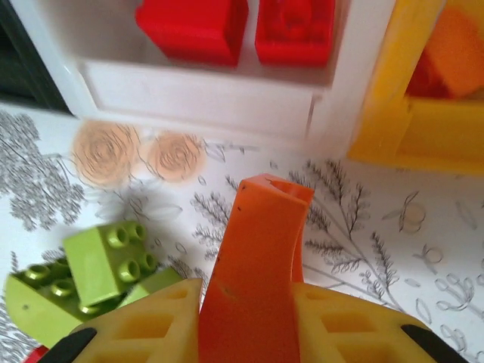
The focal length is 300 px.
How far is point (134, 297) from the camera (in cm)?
12.3
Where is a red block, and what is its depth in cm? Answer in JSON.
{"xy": [195, 30], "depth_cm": 12.1}
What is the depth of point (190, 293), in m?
0.081
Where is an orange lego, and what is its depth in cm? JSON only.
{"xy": [247, 321], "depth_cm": 7.8}
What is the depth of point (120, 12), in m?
0.135
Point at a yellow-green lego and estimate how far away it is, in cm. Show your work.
Location: (108, 257)
Edges: (99, 226), (122, 292)
Apparent size = sqrt((122 - 99)^2 + (292 - 226)^2) = 70 px
True size: about 3.1 cm
Distance = focal length * true size / apparent size = 300 * 3.1 / 70 = 13.3 cm
